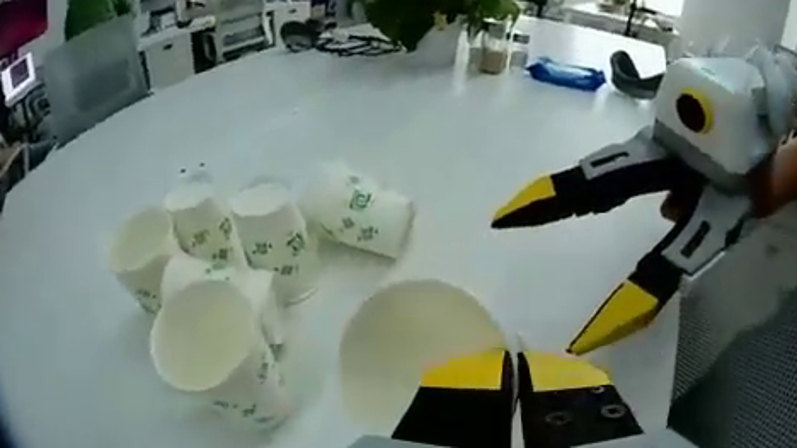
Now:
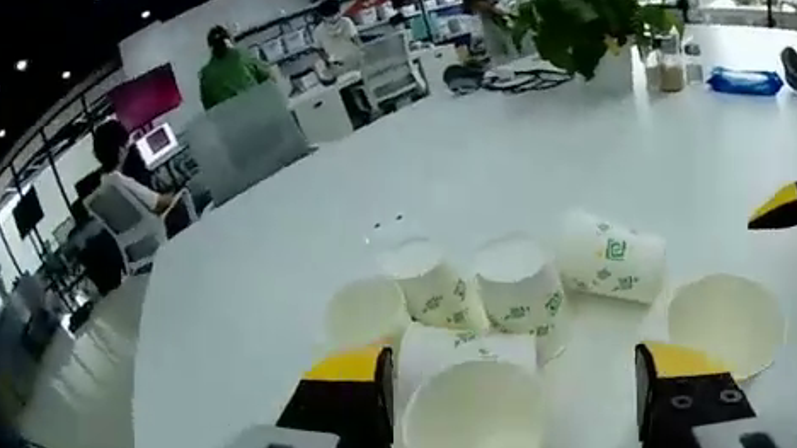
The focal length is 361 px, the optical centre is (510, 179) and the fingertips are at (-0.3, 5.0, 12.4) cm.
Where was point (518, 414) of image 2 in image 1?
[232, 331]
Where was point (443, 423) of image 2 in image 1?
[178, 335]
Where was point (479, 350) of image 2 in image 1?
[224, 277]
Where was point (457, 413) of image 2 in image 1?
[188, 326]
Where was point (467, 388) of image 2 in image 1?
[195, 304]
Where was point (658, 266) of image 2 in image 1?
[400, 222]
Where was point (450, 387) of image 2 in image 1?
[184, 303]
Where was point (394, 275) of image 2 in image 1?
[167, 207]
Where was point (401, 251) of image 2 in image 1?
[184, 189]
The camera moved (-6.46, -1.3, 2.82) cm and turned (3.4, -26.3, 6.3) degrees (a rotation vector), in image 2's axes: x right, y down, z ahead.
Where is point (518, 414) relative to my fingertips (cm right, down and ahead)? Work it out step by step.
Same point in image 1: (232, 331)
Lens distortion: too large to triangulate
Depth: about 15.1 cm
Right of the camera: about 0.4 cm
Down from the camera: about 11.7 cm
From the fingertips = (right, down, depth) - fingertips = (0.4, 11.7, 15.1) - (-0.3, 5.0, 12.4) = (0.7, 6.7, 2.7) cm
Between the fingers? no
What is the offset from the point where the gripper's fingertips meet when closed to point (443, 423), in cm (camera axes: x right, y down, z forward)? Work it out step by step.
Same point in image 1: (178, 335)
Lens distortion: too large to triangulate
Depth: about 15.0 cm
Right of the camera: about -3.4 cm
Down from the camera: about 12.4 cm
From the fingertips = (right, down, depth) - fingertips = (-3.4, 12.4, 15.0) - (-0.3, 5.0, 12.4) = (-3.1, 7.4, 2.6) cm
Between the fingers? no
